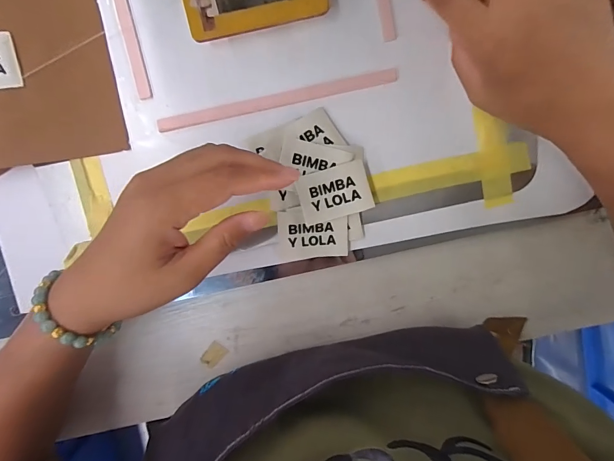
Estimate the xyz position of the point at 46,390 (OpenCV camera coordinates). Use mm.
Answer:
(-186, 114, 255)

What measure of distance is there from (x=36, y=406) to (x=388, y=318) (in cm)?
28.4

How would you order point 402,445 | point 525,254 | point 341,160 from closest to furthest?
point 402,445 → point 341,160 → point 525,254

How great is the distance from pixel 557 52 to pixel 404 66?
107 millimetres

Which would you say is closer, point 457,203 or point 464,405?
point 464,405

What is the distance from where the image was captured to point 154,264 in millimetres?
203

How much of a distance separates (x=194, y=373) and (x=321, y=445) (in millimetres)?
179

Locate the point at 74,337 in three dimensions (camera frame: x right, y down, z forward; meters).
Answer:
(-0.142, 0.066, 0.219)

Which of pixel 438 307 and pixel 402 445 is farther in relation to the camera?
pixel 438 307

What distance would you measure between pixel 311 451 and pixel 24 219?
0.295 meters

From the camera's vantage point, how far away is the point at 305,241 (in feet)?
0.989

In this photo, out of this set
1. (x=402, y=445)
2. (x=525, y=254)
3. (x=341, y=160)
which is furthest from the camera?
(x=525, y=254)

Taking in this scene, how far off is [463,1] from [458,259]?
0.202 metres

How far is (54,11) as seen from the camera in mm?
304

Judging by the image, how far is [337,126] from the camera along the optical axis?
29.5cm

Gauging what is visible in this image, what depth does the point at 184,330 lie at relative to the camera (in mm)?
340

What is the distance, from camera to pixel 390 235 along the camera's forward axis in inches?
12.14

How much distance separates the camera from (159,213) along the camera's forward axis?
192mm

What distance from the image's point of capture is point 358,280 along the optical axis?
32.9 cm

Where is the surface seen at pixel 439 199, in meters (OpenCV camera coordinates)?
(0.114, -0.027, 0.305)

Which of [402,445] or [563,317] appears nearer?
[402,445]

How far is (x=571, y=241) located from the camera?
1.061 feet

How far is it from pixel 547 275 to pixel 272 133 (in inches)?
11.03
